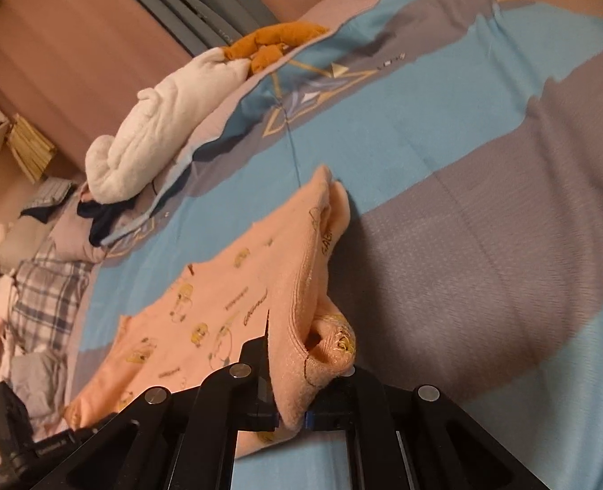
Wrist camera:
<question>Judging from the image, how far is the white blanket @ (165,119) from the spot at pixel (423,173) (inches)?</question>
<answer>Around 23.2 in.</answer>
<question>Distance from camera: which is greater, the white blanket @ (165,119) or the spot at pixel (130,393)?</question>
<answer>The white blanket @ (165,119).</answer>
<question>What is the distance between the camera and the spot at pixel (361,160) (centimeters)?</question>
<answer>Around 27.5 cm.</answer>
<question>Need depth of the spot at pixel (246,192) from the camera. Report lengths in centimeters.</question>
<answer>Around 38.7 cm.</answer>
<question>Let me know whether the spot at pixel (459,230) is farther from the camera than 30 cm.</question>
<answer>No.</answer>
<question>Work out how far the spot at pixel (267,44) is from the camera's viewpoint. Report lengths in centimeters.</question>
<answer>Around 60.8 cm.</answer>
